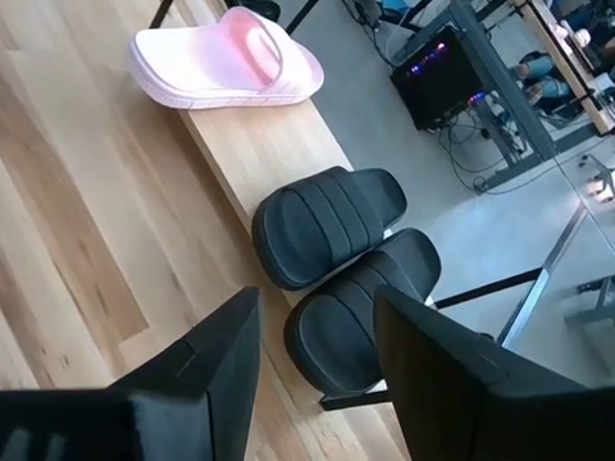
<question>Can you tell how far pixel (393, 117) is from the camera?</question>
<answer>Around 278.5 centimetres</answer>
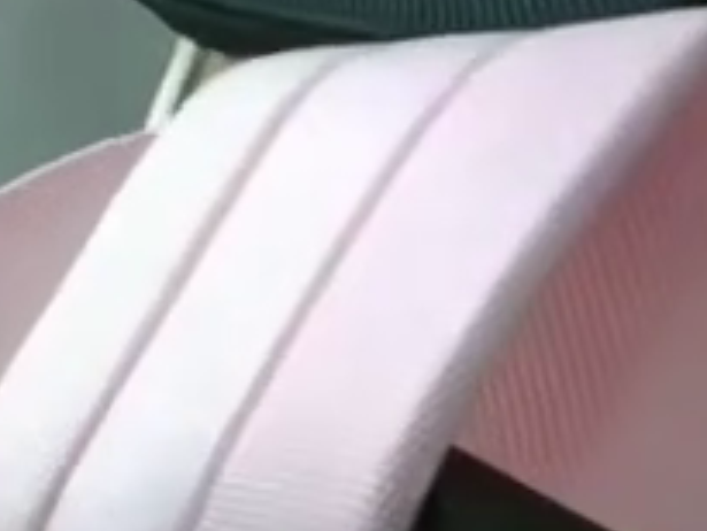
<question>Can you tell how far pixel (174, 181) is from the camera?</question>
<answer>Around 12.1 centimetres</answer>
